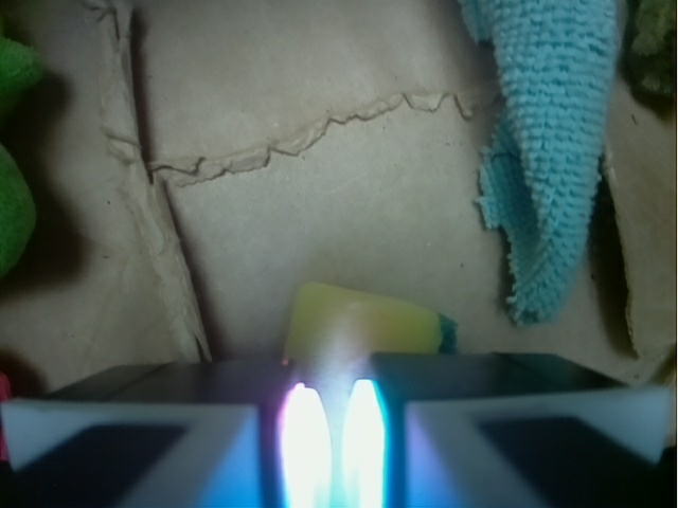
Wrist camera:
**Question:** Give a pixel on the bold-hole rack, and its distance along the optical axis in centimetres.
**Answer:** I don't see any bold-hole rack in this image.

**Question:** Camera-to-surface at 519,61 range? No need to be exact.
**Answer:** The range from the camera to the surface at 519,61 is 6 cm.

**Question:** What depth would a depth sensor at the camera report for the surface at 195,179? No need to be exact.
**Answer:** Relative to the camera, the surface at 195,179 sits at a depth of 8 cm.

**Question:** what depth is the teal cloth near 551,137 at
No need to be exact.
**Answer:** The teal cloth near 551,137 has a depth from the camera of 6 cm.

